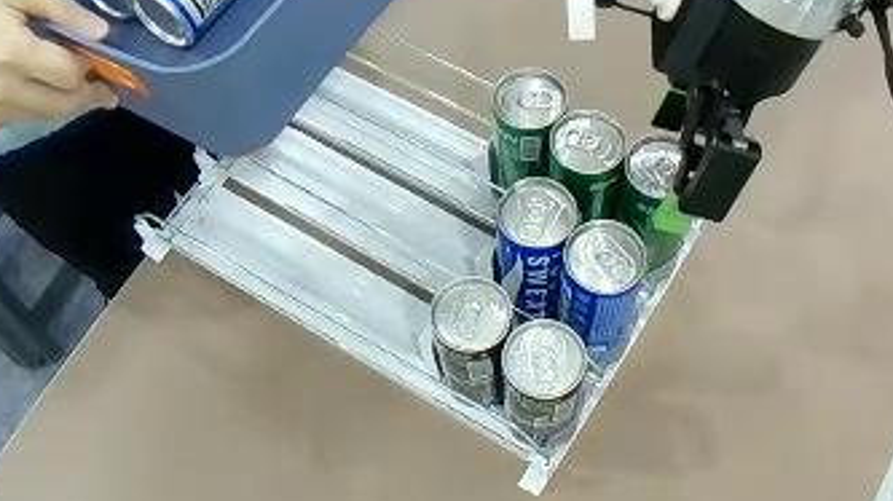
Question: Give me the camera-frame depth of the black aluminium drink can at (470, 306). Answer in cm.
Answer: 60.2 centimeters

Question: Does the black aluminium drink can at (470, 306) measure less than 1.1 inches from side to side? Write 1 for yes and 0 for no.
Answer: 0

